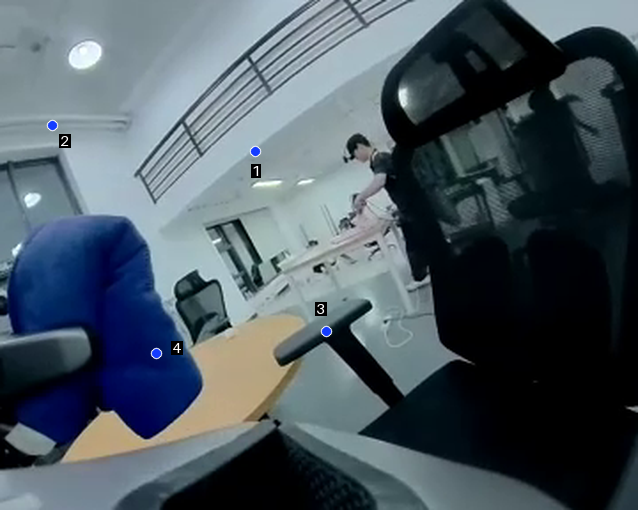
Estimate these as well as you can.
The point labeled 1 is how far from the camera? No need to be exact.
3.9 m
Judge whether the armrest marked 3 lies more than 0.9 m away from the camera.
no
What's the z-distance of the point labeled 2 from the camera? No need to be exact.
3.1 m
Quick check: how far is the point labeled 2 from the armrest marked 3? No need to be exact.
5.7 m
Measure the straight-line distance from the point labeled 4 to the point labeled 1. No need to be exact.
4.2 m
